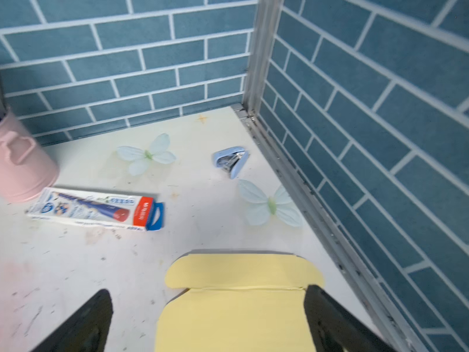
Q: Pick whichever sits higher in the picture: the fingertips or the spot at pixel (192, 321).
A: The fingertips
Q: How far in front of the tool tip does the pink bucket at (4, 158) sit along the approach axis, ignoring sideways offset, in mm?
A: 198 mm
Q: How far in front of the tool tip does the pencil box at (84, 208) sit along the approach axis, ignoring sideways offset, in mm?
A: 195 mm
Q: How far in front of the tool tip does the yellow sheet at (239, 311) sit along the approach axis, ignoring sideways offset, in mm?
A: 86 mm
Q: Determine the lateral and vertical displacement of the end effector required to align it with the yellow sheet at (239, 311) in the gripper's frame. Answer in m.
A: Right 0.042 m and down 0.146 m
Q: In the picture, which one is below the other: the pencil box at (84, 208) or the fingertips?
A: The fingertips
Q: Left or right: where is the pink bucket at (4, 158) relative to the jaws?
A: Left
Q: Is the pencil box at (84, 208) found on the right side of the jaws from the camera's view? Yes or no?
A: No
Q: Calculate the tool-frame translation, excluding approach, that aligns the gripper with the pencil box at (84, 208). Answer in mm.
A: Left 182 mm and down 80 mm
